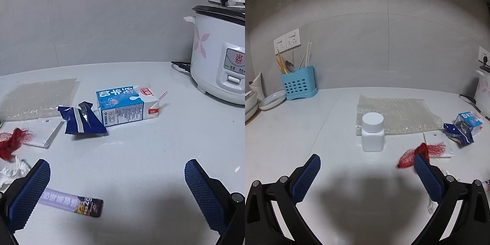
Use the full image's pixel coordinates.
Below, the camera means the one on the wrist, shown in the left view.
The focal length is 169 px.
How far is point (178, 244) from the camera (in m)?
0.140
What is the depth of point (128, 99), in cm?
29.9
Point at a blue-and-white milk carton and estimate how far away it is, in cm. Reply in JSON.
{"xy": [125, 107], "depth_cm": 28.7}
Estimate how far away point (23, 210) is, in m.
0.066
